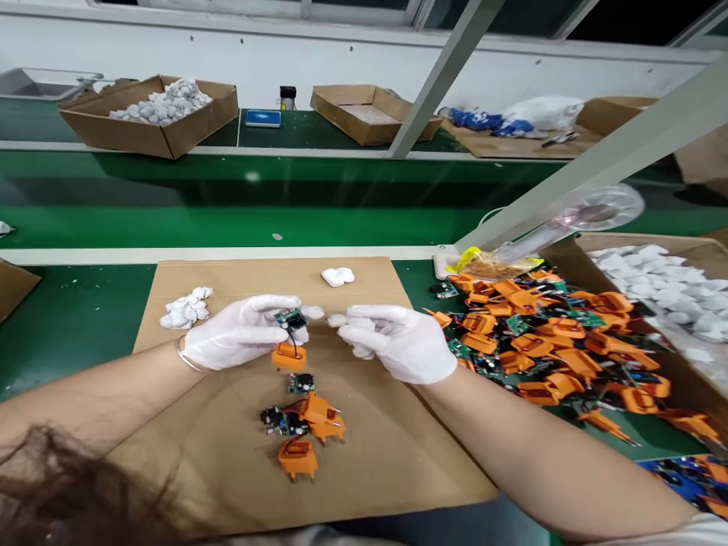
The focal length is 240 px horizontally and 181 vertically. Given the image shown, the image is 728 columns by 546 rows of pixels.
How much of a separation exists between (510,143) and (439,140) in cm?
24.7

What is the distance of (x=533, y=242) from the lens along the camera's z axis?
0.399 m

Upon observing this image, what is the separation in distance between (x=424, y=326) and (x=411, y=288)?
167 mm

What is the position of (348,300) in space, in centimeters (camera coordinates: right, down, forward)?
(-2.5, 5.6, 39.2)

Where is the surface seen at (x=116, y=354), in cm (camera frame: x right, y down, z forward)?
(-29.7, 13.6, 21.8)

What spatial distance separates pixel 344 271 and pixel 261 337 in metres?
0.202

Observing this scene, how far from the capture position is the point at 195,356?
19.8 centimetres

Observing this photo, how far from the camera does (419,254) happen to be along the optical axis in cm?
48.8

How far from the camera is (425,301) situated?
424 millimetres

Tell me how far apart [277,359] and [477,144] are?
1.005m

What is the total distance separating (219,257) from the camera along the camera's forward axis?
34.8cm

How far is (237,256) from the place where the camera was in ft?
1.189

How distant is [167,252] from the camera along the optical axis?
0.311 m

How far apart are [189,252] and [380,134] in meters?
0.650

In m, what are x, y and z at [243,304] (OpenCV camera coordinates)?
(-0.126, 0.046, 0.234)

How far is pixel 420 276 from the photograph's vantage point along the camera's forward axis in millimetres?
455

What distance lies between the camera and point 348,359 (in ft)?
1.025
